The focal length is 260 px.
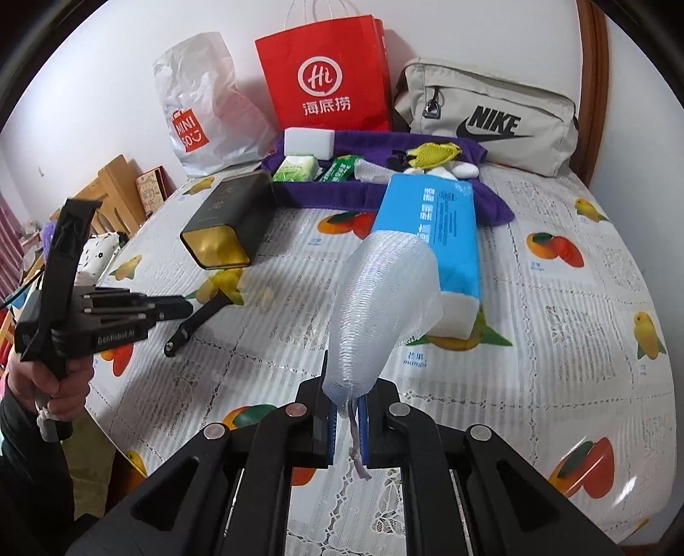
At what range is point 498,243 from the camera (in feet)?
0.828

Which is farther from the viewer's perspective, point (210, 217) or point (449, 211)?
point (210, 217)

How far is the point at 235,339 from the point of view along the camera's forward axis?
223mm

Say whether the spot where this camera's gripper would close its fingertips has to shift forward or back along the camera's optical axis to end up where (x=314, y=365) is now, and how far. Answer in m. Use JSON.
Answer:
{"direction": "forward", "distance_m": 0.068}

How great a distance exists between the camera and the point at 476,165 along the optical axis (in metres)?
0.355

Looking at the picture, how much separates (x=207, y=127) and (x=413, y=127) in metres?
0.400

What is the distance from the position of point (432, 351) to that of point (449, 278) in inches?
2.40

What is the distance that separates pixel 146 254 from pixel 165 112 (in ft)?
1.063

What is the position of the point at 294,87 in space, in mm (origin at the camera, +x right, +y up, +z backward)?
(-103, 395, -391)

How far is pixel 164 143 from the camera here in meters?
0.618

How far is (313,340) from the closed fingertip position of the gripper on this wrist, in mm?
88

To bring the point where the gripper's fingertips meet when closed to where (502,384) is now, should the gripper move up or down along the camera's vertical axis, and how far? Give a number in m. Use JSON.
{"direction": "down", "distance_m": 0.033}

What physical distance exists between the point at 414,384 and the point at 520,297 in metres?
0.131

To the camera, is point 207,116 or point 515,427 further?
point 207,116

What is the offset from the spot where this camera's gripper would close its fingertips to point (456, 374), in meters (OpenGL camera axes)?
(0.079, -0.025, -0.046)

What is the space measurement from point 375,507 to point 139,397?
242 mm

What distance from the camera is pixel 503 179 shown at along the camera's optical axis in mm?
339

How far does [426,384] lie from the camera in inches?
6.88

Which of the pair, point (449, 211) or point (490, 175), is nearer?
point (449, 211)

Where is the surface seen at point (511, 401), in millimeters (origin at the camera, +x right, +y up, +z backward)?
(119, -81, -153)

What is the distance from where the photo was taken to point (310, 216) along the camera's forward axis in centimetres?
32.6

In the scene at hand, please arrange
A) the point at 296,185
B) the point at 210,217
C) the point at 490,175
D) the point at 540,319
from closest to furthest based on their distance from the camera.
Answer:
the point at 540,319
the point at 210,217
the point at 296,185
the point at 490,175

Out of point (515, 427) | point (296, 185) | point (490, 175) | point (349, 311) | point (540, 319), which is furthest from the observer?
point (490, 175)

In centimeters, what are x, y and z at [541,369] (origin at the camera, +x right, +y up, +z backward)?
(15.3, -6.3, -16.1)

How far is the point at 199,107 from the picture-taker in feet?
1.166

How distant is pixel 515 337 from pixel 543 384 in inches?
1.90

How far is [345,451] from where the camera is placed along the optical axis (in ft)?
0.502
